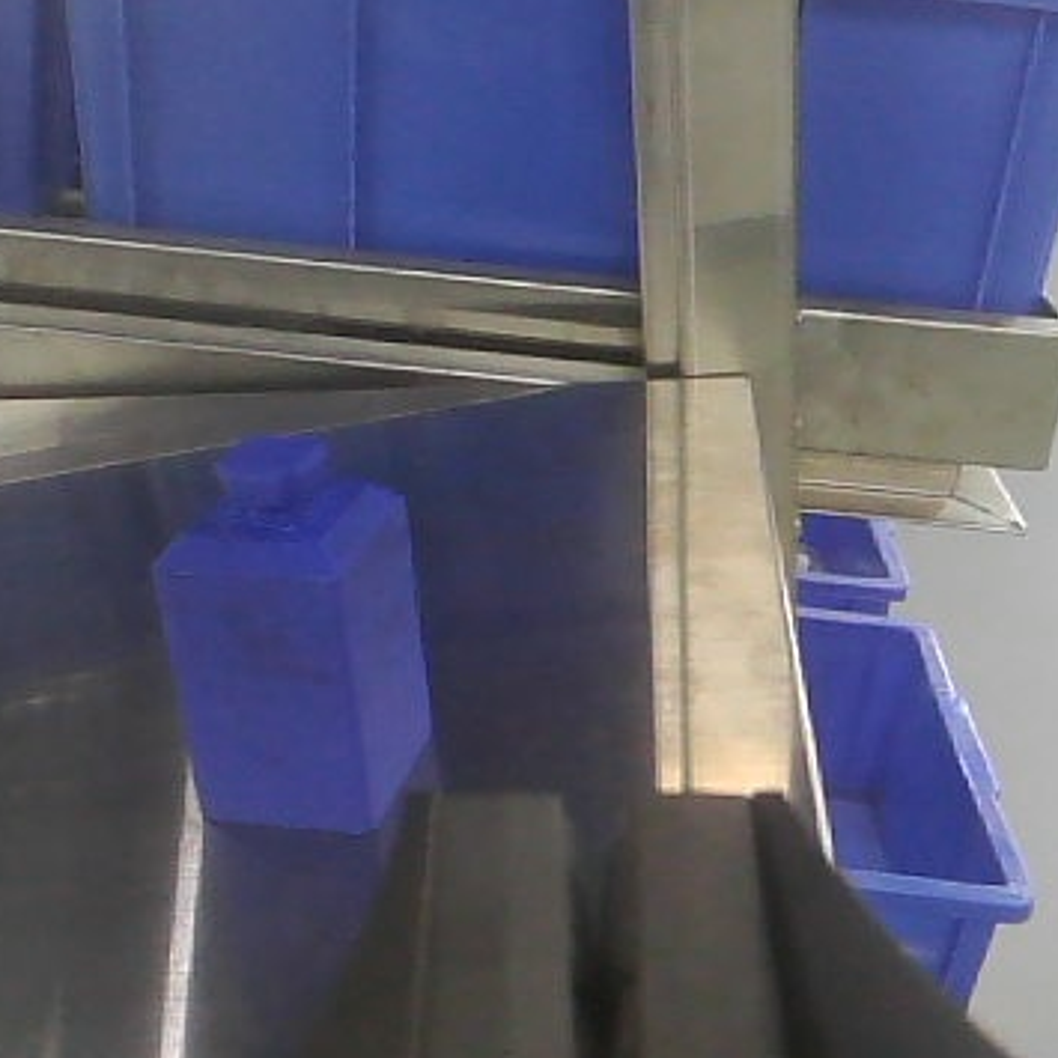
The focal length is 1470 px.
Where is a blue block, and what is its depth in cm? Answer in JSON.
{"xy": [290, 603], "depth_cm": 31.7}
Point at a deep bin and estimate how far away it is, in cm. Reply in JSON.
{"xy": [317, 67], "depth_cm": 62.8}
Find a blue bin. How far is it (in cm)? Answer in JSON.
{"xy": [928, 847], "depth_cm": 110.0}
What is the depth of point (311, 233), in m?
0.657
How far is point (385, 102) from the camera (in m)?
0.633
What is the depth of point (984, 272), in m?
0.654
